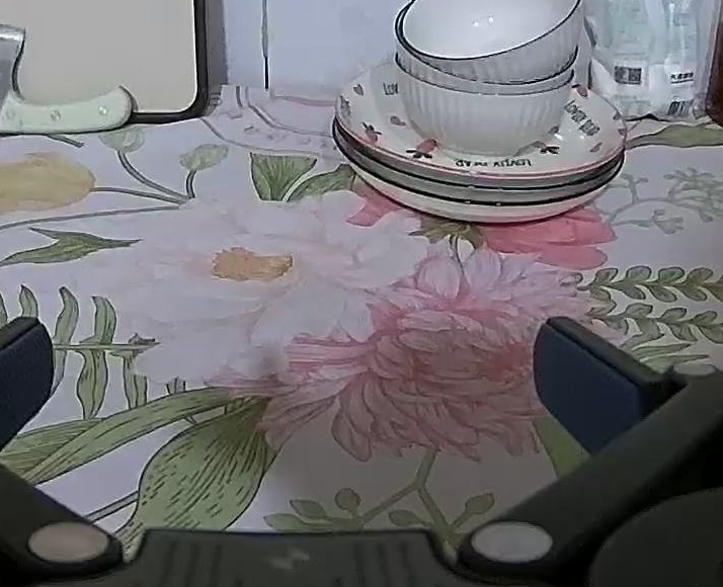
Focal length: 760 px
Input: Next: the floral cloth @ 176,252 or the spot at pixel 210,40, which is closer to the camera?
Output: The floral cloth @ 176,252 is the nearer one.
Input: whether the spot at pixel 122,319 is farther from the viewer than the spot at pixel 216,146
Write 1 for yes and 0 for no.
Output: 0
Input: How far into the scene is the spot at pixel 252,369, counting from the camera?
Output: I'd say 14 inches.
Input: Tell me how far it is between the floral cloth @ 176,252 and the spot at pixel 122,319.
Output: I'd say 3 inches.
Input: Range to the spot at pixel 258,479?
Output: Looks like 12 inches.
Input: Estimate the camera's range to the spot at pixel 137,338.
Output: It's about 15 inches away.
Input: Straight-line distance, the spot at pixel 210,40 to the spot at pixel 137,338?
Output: The distance is about 13 inches.
